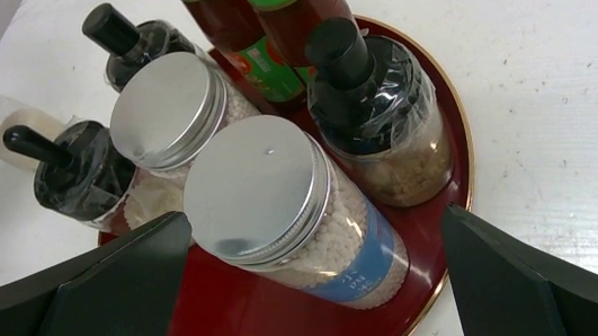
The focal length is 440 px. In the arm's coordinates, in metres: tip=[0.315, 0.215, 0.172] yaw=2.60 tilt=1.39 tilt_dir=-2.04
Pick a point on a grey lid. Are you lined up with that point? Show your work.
Grey lid: pixel (257, 183)
Going straight down, the gripper lands at: (316, 221)
Gap right in the picture ≈ -0.021 m
Gap up in the picture ≈ 0.016 m
Picture right, in the arm's axes = (cos(yaw), sin(yaw)) = (cos(2.60), sin(2.60)) = (-0.857, 0.516)
Picture up, in the arm's axes = (-sin(yaw), cos(yaw)) = (-0.516, -0.857)
Move = gap right × picture right + gap up × picture up = -0.021 × (-0.857, 0.516) + 0.016 × (-0.516, -0.857) = (0.010, -0.025) m
Target = tip + move = (0.315, 0.215) + (0.010, -0.025) = (0.325, 0.190) m
Distance to move = √(0.010² + (-0.025)²) = 0.027 m
Lined up (within 0.02 m)? 0.027 ≥ 0.02, so no
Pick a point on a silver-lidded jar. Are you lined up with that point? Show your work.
Silver-lidded jar: pixel (270, 205)
Going straight down, the gripper lands at: (316, 221)
Gap right in the picture ≈ -0.016 m
Gap up in the picture ≈ 0.007 m
Picture right, in the arm's axes = (cos(yaw), sin(yaw)) = (cos(2.60), sin(2.60)) = (-0.857, 0.516)
Picture up, in the arm's axes = (-sin(yaw), cos(yaw)) = (-0.516, -0.857)
Move = gap right × picture right + gap up × picture up = -0.016 × (-0.857, 0.516) + 0.007 × (-0.516, -0.857) = (0.010, -0.014) m
Target = tip + move = (0.315, 0.215) + (0.010, -0.014) = (0.325, 0.201) m
Distance to move = √(0.010² + (-0.014)²) = 0.017 m
Lined up (within 0.02 m)? 0.017 < 0.02, so yes
